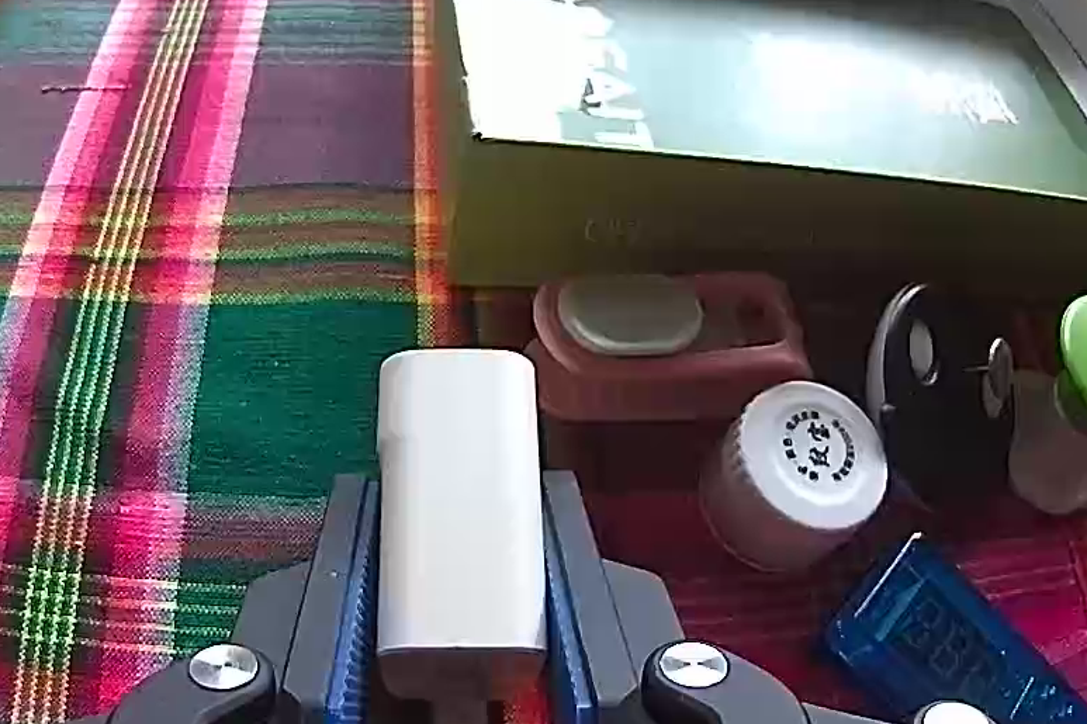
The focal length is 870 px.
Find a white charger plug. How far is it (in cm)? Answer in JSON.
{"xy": [459, 415], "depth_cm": 11.0}
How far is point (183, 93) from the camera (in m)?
0.183
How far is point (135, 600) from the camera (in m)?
0.117
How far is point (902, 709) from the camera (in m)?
0.104
